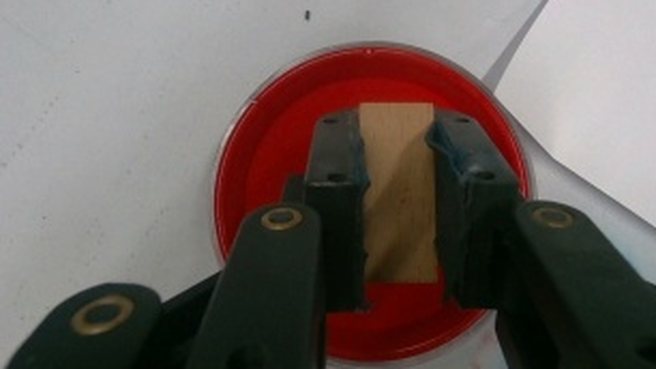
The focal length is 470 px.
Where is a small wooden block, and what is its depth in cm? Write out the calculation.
Position in the image: (399, 189)
Opposite edges: (396, 103), (401, 281)
Size in the image = √((401 − 396)² + (281 − 103)²) = 178 px
Physical size ≈ 3.9 cm
Depth = focal length × physical size ÷ size in the image = 470 × 3.9 ÷ 178 = 10.3 cm
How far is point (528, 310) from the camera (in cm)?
7.8
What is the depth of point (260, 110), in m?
0.114
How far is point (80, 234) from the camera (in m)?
0.129
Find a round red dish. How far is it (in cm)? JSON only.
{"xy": [344, 337], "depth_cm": 11.0}
